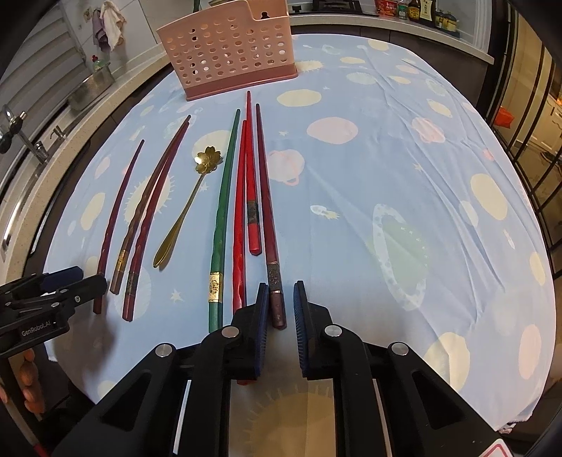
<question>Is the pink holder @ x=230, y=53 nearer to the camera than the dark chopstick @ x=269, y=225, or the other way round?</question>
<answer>the dark chopstick</answer>
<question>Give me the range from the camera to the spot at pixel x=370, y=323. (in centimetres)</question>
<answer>11 centimetres</answer>
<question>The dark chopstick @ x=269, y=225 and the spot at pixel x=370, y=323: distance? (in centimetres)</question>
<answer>9 centimetres</answer>
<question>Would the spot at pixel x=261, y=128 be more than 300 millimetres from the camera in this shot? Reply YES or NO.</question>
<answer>NO</answer>
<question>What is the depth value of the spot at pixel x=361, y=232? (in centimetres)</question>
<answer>14 centimetres</answer>
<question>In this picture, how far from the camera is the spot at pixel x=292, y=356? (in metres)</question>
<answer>0.11 metres</answer>
